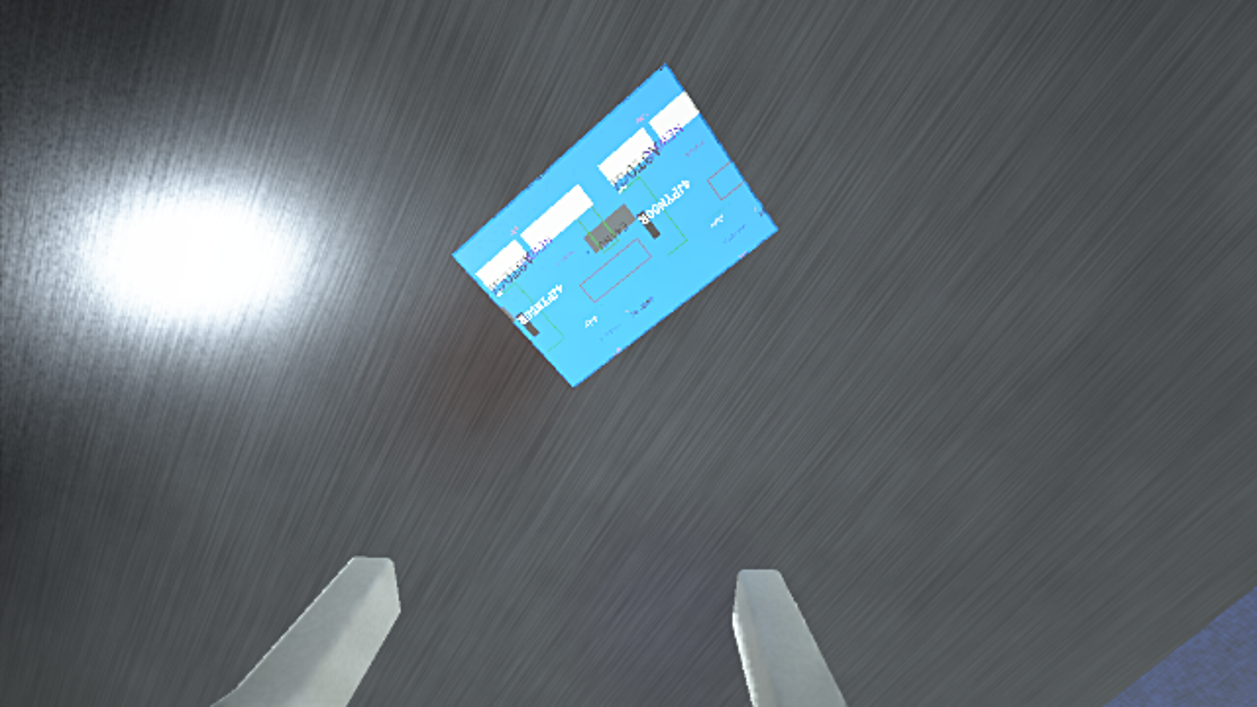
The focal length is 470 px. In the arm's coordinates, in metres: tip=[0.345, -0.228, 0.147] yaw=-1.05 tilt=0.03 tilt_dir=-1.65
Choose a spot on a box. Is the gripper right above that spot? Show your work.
Box: at (617, 230)
Going straight down, the gripper lands at: (593, 380)
Offset right in the picture ≈ 0.008 m
Offset up in the picture ≈ 0.061 m
Picture right, in the arm's axes = (cos(yaw), sin(yaw)) = (cos(-1.05), sin(-1.05)) = (0.498, -0.867)
Picture up, in the arm's axes = (-sin(yaw), cos(yaw)) = (0.867, 0.498)
Move = offset right × picture right + offset up × picture up = 0.008 × (0.498, -0.867) + 0.061 × (0.867, 0.498) = (0.057, 0.023) m
Target = tip + move = (0.345, -0.228) + (0.057, 0.023) = (0.402, -0.205) m
Distance to move = √(0.057² + 0.023²) = 0.061 m
Lined up (within 0.02 m)? 0.061 ≥ 0.02, so no
